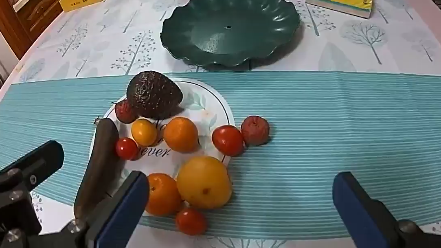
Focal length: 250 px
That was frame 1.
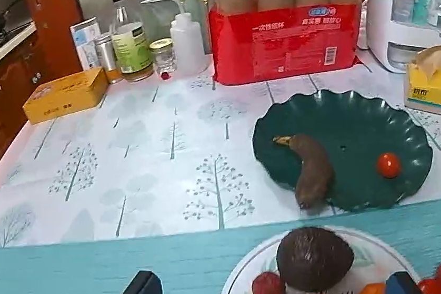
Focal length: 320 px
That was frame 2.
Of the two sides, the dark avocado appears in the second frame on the right.
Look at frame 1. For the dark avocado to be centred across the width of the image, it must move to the right.
